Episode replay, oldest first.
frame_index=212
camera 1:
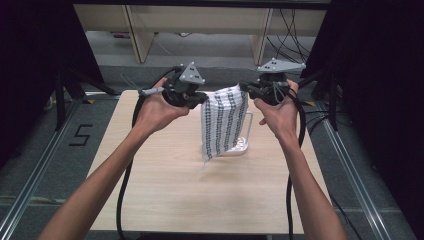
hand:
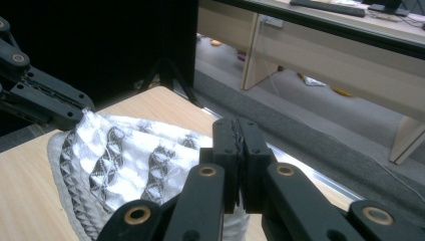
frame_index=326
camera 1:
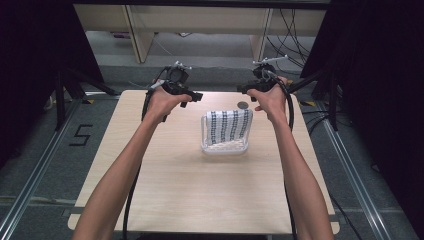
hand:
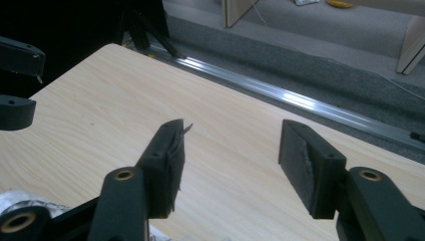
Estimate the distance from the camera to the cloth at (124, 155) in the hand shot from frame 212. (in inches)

Somewhere near 4.4 inches.

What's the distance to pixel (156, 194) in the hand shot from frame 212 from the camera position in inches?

Roughly 3.9 inches from the viewpoint.

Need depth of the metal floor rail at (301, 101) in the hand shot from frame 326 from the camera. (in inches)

Depth: 45.9 inches.

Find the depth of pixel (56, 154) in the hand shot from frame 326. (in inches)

The camera is 14.9 inches from pixel (56, 154) in the hand shot from frame 326.

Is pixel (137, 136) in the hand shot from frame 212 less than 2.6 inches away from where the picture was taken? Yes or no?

No

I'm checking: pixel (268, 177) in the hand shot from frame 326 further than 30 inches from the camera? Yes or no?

No

